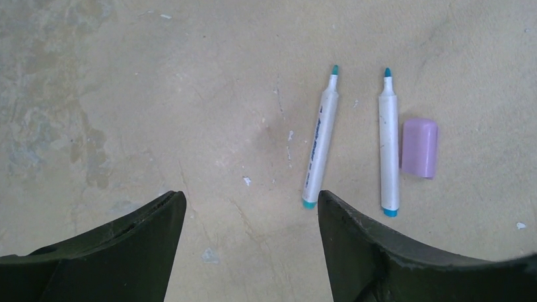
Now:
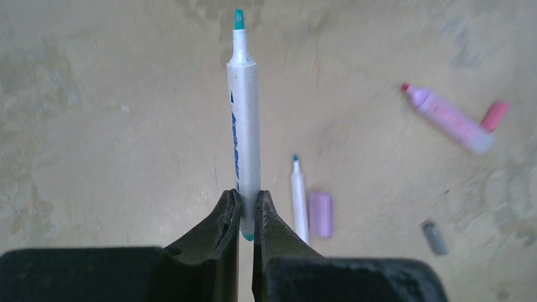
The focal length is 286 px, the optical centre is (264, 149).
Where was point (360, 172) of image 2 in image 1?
[483, 92]
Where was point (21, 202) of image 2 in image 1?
[74, 130]
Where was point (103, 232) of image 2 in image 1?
[156, 163]
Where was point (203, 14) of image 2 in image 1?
out of view
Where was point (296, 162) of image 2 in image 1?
[388, 79]
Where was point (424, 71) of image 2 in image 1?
out of view
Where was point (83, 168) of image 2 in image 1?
[128, 92]
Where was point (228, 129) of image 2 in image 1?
[294, 36]
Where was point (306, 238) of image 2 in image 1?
[395, 180]
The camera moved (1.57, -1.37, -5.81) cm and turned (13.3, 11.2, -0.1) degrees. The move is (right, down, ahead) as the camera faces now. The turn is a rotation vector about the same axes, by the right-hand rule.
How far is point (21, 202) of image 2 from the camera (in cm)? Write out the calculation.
Same point in image 1: (74, 130)
Lens distortion: small
Without the rotation = (74, 130) rotated by (-13.3, -11.2, 0.1) degrees = (-23, 199)
Shift in x = -23 - 21 = -44 px
Pixels from centre = -23 - 264 = -287 px
Depth = (focal length * move right - pixels from centre * move ahead) / shift = (286 * 1.57 - (-287) * (-5.81)) / (-44) = (449.02 - 1667.47) / (-44) = -1218.45 / (-44) = 27.7 cm
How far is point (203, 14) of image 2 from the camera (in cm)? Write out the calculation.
Same point in image 1: out of view, so can't triangulate
Depth: about 29.1 cm
